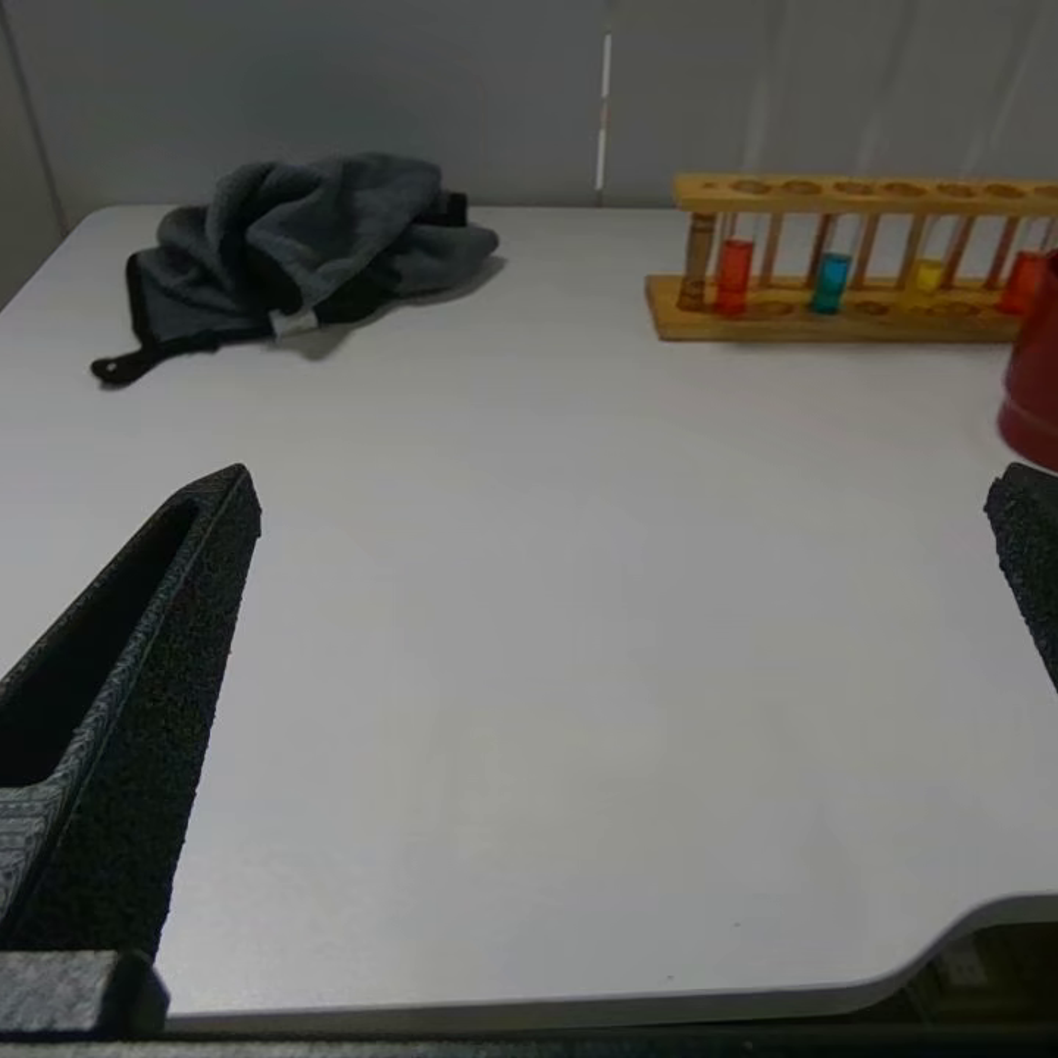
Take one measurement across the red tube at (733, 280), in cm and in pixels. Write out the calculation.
Real size ~ 4.4 cm
Edges: (728, 316), (739, 238)
Size in the image = sqrt((739 - 728)**2 + (316 - 238)**2) = 79 px
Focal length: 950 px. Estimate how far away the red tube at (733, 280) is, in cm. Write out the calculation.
Distance from the camera = focal length * real size / size in the image = 950 * 4.4 / 79 = 52.9 cm
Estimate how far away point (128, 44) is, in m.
0.655
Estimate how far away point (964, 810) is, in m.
0.311
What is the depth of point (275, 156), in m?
0.706
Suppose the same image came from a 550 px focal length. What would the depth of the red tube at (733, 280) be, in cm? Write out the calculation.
Distance from the camera = focal length * real size / size in the image = 550 * 4.4 / 79 = 30.6 cm
